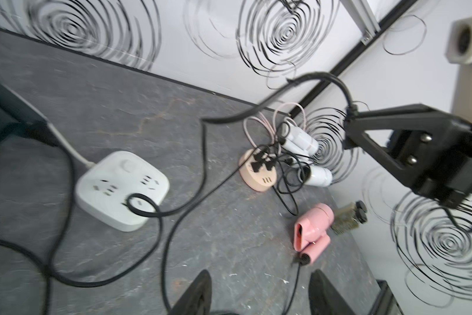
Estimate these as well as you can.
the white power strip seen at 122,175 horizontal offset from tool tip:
21 centimetres to the left.
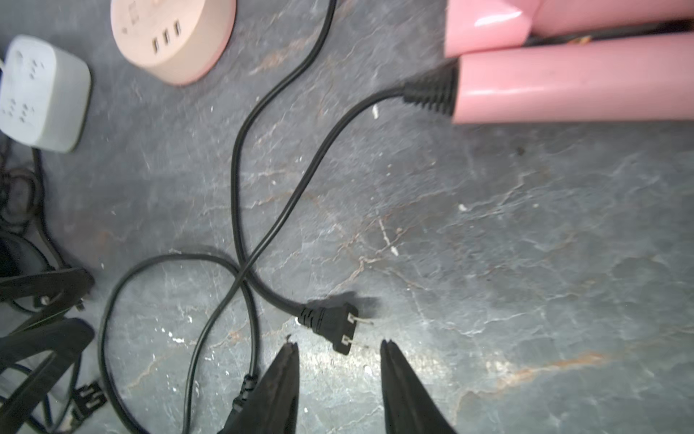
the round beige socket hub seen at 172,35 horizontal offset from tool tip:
13 centimetres to the left.
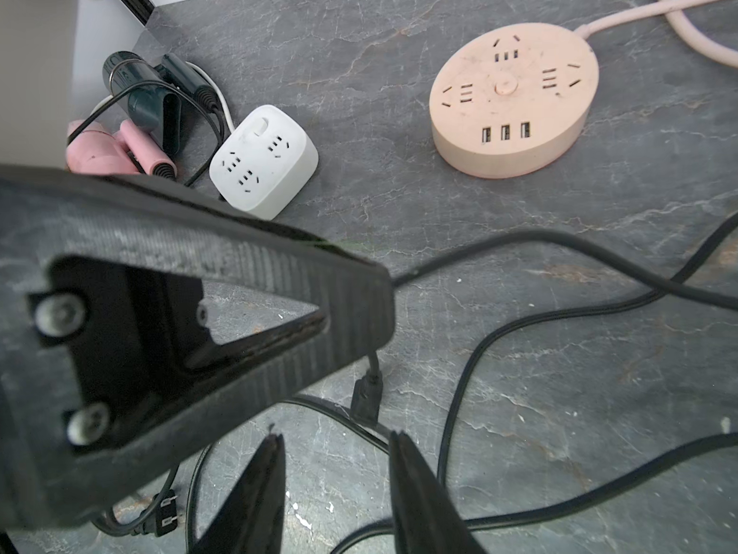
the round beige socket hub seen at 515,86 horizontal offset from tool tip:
13 centimetres to the right.
